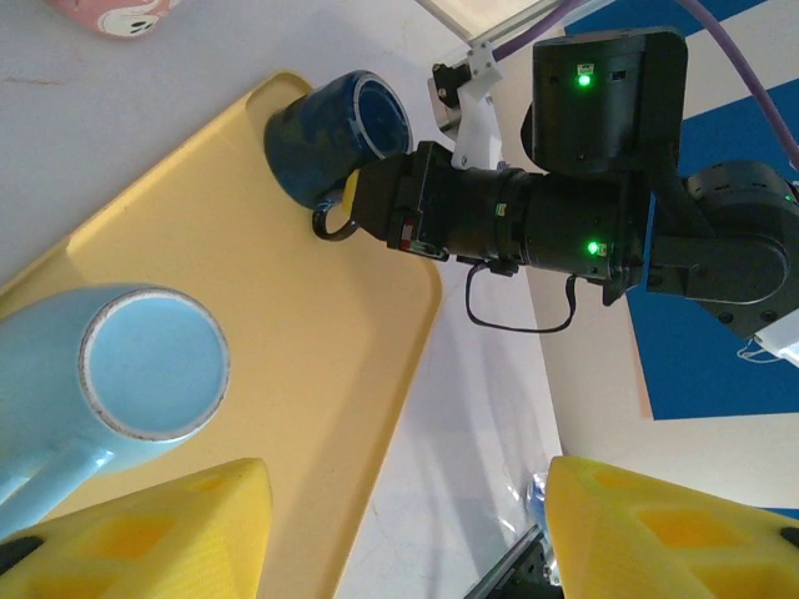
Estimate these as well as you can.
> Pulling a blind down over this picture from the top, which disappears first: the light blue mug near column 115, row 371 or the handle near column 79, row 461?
the light blue mug
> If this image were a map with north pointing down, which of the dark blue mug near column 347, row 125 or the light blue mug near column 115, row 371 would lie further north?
the light blue mug
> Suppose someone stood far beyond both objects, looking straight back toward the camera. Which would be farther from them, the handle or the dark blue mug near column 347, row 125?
the handle
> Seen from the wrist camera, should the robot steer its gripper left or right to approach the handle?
left
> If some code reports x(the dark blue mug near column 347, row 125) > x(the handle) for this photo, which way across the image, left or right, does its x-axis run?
right
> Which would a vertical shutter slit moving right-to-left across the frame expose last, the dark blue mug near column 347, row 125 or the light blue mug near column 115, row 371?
the light blue mug
